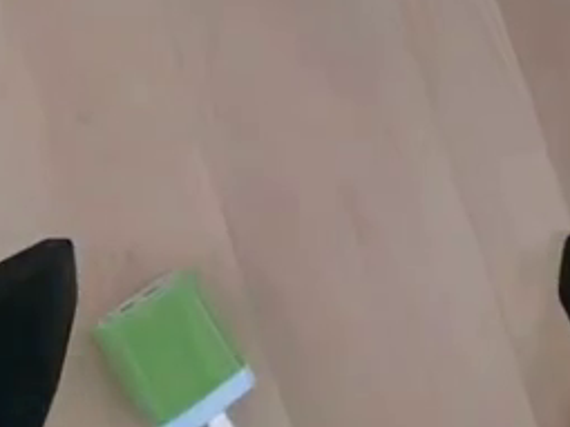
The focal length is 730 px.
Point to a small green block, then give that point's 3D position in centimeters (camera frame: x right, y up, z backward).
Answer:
(168, 356), at (-3.3, -3.9, -20.4)

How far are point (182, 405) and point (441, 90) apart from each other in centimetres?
15.5

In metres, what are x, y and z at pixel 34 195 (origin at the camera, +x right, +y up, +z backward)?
(-0.078, 0.006, -0.223)

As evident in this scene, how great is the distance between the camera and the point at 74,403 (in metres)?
0.224

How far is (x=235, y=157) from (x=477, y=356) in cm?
11.7

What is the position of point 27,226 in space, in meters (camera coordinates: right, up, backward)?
(-0.079, -0.004, -0.222)

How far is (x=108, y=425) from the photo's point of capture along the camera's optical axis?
8.92 inches

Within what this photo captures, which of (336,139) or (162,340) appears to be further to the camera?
(336,139)

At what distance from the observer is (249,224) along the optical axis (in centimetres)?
24.8

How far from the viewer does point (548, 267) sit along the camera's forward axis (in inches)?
11.49

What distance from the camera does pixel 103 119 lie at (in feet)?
0.763

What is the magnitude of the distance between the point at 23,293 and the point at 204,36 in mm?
174

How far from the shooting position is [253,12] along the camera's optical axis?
25.5 centimetres

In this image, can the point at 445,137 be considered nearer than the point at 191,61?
No

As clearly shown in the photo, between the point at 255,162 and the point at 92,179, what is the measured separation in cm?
5.6

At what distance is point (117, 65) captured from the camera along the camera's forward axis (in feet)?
0.773

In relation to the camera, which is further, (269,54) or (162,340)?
(269,54)

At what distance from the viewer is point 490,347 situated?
27.9 cm
